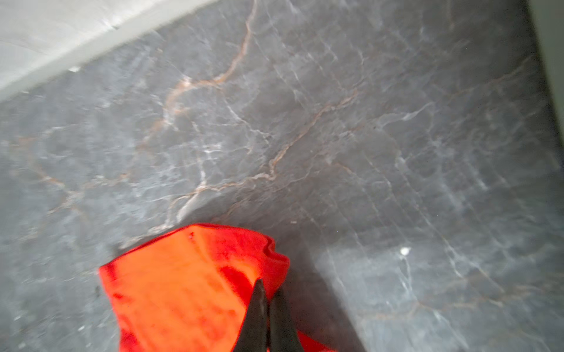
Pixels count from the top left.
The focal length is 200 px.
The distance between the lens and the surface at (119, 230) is 152mm.
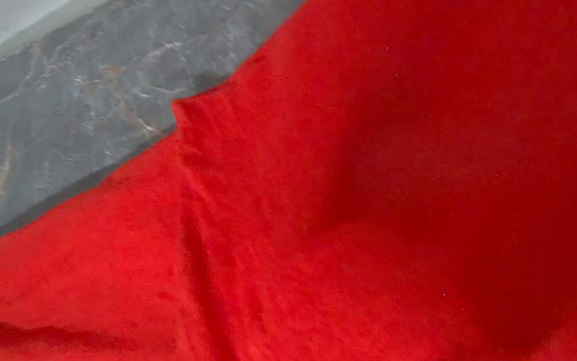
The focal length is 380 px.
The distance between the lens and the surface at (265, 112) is 157mm.
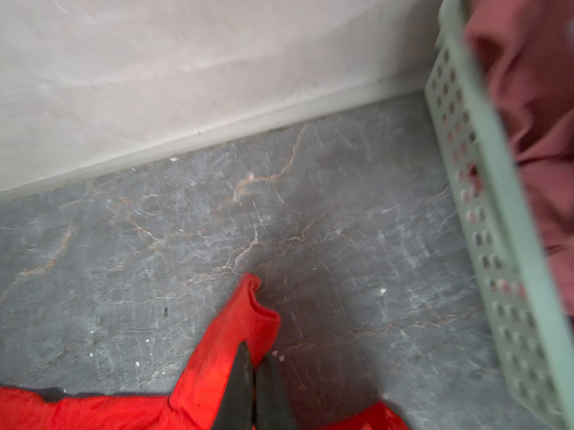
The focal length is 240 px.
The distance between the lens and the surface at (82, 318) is 277mm.
